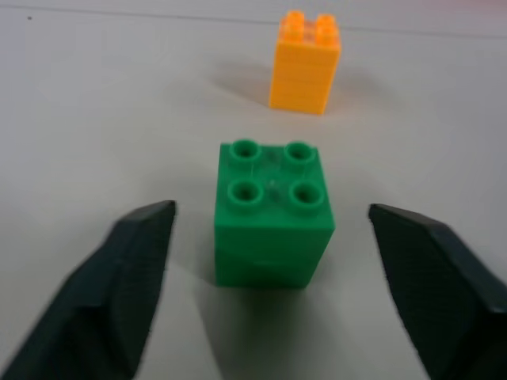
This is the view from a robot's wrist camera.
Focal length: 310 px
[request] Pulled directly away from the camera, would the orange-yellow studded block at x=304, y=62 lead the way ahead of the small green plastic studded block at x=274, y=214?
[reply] Yes.
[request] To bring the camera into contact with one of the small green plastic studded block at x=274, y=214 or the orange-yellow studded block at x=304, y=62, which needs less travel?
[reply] The small green plastic studded block.
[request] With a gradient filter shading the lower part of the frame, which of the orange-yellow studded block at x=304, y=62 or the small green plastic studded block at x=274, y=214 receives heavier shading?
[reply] The small green plastic studded block.
